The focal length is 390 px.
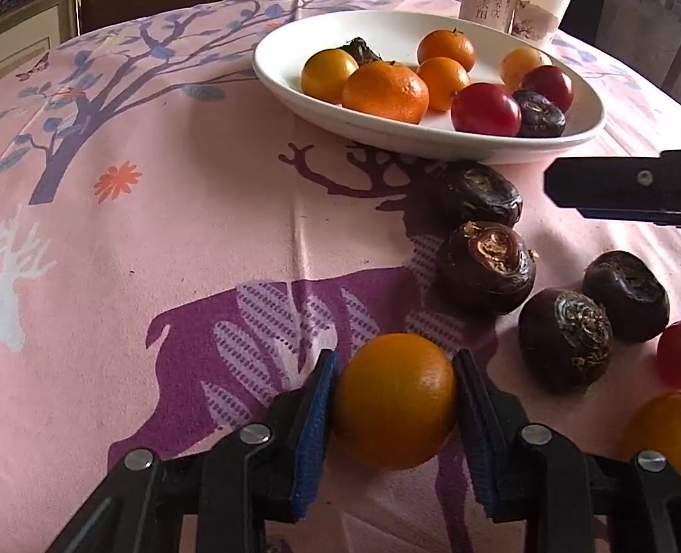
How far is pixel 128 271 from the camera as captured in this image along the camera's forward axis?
0.520 feet

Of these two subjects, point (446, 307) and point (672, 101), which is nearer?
point (446, 307)

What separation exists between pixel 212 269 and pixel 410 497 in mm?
116

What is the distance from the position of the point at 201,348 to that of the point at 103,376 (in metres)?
0.043

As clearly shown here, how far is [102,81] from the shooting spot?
0.968 ft

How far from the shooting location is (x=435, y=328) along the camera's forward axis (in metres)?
0.145

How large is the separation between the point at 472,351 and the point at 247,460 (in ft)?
0.314

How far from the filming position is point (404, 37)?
1.039 ft

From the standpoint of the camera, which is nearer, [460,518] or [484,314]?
[460,518]

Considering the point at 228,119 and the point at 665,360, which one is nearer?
the point at 665,360

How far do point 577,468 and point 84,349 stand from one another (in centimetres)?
16.9

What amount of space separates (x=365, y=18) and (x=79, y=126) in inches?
10.63

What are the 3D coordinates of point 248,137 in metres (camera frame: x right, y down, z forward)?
(-0.057, -0.082, 0.221)

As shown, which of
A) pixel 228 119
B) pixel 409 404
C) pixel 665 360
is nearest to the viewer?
pixel 409 404

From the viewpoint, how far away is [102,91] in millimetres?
280

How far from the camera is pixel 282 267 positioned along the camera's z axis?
16.2cm

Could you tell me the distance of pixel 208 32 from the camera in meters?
0.370

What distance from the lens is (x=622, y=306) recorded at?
0.128 metres

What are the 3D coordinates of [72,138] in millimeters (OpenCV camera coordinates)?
(-206, -99, 231)

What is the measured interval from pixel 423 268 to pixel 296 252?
0.054 meters

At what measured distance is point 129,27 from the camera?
0.395 meters

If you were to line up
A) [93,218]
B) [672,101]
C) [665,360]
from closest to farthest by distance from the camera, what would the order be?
[665,360], [93,218], [672,101]

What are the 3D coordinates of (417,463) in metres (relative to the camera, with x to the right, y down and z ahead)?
(0.020, 0.053, 0.099)
